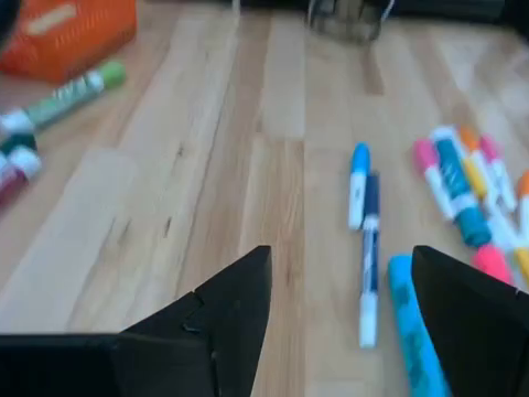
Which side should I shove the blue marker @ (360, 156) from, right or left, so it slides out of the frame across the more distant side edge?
right
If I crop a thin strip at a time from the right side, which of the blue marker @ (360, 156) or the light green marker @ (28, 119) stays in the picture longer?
the light green marker
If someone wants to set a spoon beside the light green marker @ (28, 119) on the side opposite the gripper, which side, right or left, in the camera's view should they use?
left
